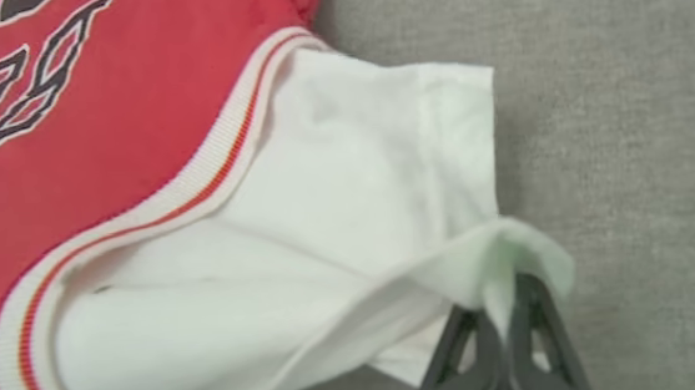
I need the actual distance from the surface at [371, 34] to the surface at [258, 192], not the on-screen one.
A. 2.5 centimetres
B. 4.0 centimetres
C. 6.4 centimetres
C.

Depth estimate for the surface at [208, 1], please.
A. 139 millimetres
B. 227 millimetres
B.

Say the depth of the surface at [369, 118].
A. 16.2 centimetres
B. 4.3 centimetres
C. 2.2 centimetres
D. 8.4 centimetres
A.

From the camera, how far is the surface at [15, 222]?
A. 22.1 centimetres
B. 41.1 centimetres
A.

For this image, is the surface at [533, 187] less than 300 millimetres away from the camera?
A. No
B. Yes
B.

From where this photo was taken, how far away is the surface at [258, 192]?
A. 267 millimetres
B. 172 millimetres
B.

